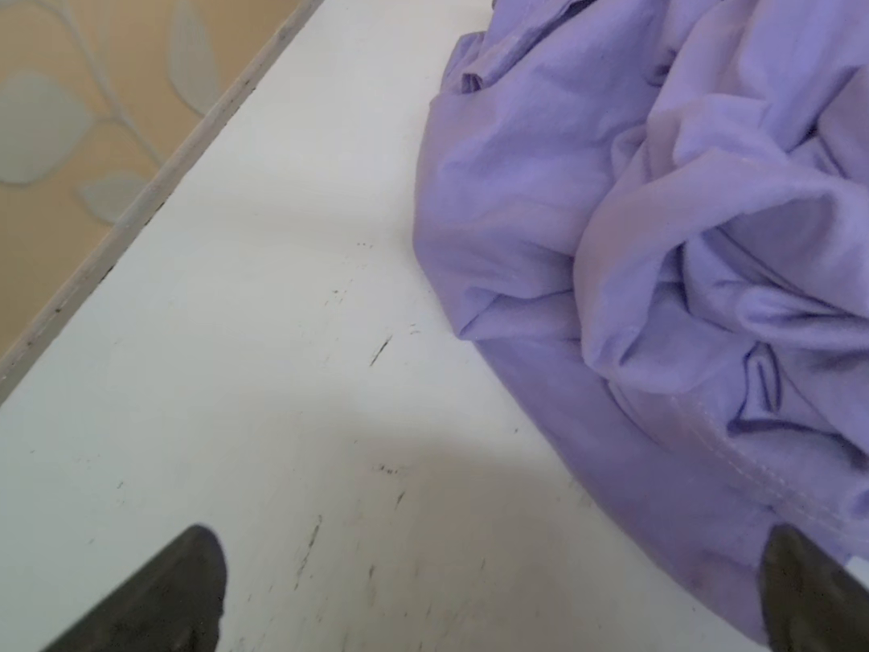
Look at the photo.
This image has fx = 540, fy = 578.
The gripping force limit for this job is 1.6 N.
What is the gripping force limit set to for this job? The gripping force limit is 1.6 N.
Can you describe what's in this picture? A crumpled purple cloth lies on a scuffed white surface next to a beige wall with a leaf pattern, with two dark gripper fingertips at the bottom edge.
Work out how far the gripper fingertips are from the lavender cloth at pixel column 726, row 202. From the end effector fingertips to the lavender cloth at pixel column 726, row 202 it is 9.3 cm.
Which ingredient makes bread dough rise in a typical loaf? Yeast.
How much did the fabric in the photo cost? Can't tell from the photo.
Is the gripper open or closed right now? The gripper is open.
